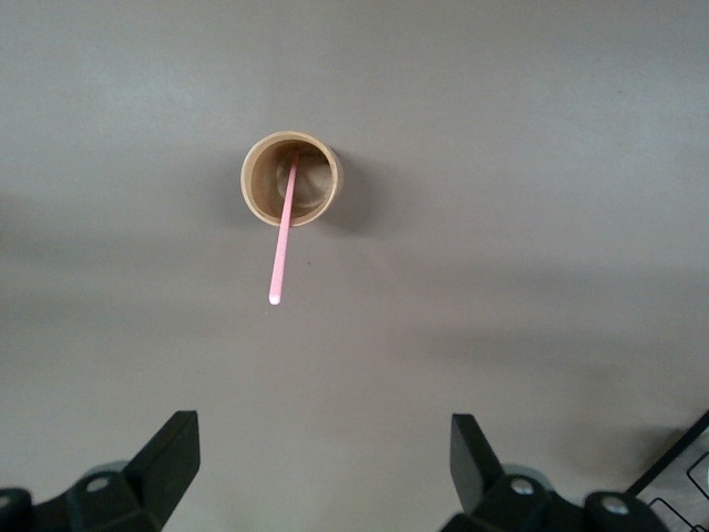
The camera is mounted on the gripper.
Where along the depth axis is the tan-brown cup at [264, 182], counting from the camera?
That's 419 mm.

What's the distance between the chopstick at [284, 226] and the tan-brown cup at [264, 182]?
Looks like 84 mm.

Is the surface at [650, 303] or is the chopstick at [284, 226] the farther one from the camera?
Farther: the surface at [650, 303]

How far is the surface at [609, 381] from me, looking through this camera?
I'd estimate 531 mm.

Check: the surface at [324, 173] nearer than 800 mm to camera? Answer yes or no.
Yes.

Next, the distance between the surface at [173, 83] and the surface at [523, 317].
I'd say 481 mm.

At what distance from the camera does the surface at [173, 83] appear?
The camera is 465 mm from the surface at [173, 83].

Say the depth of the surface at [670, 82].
453 mm from the camera.

